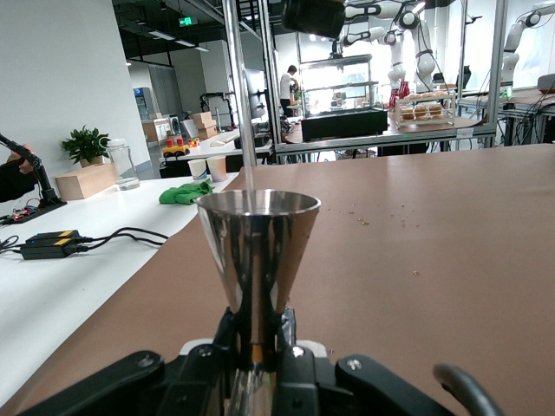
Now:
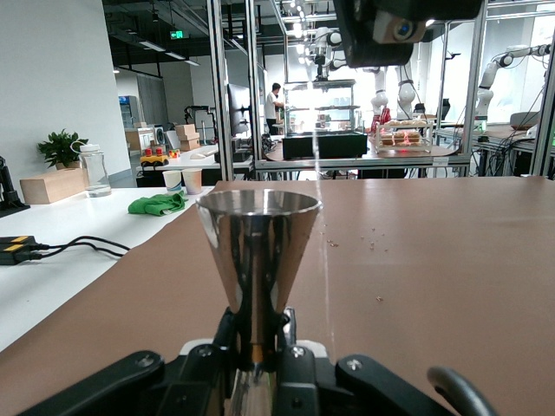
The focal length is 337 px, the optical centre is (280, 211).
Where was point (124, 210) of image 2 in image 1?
[155, 200]
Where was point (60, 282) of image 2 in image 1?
[109, 271]
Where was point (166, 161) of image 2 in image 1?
[187, 150]
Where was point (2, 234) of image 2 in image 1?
[47, 230]
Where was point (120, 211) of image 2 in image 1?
[151, 202]
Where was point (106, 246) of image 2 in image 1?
[145, 236]
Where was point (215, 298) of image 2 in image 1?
hidden
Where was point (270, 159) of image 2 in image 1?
[290, 141]
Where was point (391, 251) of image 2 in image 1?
[422, 227]
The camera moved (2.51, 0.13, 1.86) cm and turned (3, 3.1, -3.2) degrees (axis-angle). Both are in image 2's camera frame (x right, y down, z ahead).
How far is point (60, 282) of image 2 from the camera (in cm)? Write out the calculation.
In image 1: (109, 271)
Lens distortion: small
Corrected for the turn = (109, 271) rotated by (-3, -3.1, 3.2) degrees = (80, 281)
Disparity in x = 80 - 60 = 20 px
Pixels from centre = 80 - 280 = -200 px
Depth = (focal length × move right - pixels from centre × move ahead) / disparity = (337 × 2.51 - (-200) × 1.86) / 20 = (845.87 - (-372)) / 20 = 1217.87 / 20 = 60.9 cm
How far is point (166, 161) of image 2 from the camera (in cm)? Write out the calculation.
In image 1: (187, 150)
Lens distortion: small
Corrected for the turn = (187, 150) rotated by (-3, -3.1, 3.2) degrees = (171, 162)
Disparity in x = 171 - 166 = 5 px, too small to triangulate
Depth by eye ≈ 205.2 cm
